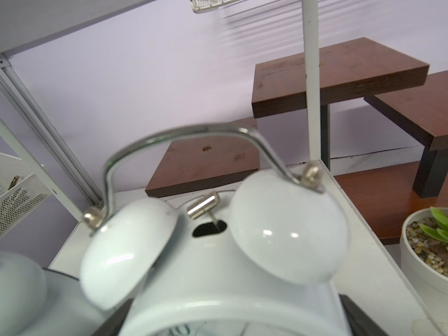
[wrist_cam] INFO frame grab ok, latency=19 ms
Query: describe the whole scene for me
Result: A white twin-bell alarm clock with a metal handle fills the foreground, with another rounded white object at the left edge. Behind it are dark brown wooden platforms at different heights against a pale wall, with white frame posts around. A small green plant in a white pot sits at the right.
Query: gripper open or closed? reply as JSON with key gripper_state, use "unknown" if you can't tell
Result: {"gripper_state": "unknown"}
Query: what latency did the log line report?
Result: 19 ms
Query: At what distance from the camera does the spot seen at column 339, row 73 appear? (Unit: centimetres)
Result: approx. 21.0cm
